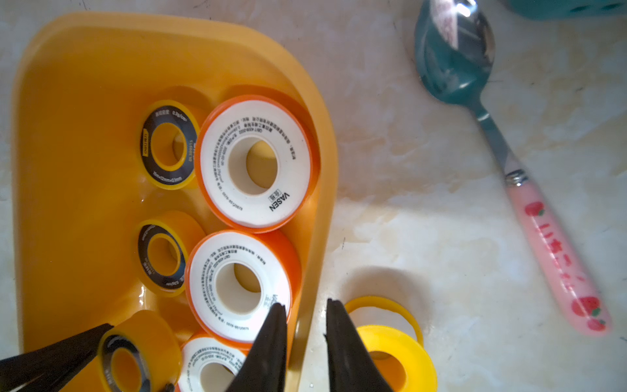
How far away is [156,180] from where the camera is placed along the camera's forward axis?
0.153 meters

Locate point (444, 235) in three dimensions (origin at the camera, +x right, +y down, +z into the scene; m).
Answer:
(0.082, 0.025, 0.130)

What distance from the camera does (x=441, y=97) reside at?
116 millimetres

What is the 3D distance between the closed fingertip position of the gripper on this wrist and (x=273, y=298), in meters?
0.042

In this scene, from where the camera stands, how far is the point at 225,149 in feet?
0.409

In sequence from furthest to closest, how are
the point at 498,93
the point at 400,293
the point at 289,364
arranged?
1. the point at 400,293
2. the point at 498,93
3. the point at 289,364

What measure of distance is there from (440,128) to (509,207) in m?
0.056

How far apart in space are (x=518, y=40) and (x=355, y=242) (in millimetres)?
132

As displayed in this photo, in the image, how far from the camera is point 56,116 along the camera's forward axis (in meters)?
0.120

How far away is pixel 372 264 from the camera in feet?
0.467

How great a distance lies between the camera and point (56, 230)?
0.446ft

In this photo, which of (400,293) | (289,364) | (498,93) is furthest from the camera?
(400,293)

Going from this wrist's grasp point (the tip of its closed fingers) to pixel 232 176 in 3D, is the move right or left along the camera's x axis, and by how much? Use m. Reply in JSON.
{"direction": "left", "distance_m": 0.044}

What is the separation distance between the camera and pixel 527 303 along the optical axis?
125 mm

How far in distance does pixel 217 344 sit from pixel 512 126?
21.1 centimetres

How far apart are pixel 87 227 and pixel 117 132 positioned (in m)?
0.064

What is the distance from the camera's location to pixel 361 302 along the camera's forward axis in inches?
5.71

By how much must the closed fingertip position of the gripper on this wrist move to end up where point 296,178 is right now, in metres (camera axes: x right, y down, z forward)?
(-0.006, -0.056, 0.022)

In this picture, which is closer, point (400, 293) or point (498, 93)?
point (498, 93)

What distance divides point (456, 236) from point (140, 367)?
0.679 feet

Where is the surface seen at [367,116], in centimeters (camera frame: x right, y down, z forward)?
(3.7, -4.1, 13.2)

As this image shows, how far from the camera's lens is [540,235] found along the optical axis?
11.2cm

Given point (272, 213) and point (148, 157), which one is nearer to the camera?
point (272, 213)

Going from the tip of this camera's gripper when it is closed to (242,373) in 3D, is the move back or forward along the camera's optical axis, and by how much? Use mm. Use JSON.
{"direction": "back", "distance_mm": 34}

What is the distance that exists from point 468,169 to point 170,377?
22.3 centimetres

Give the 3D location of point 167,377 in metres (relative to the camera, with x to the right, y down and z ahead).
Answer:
(-0.092, 0.116, 0.145)

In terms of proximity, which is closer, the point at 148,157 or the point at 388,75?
the point at 388,75
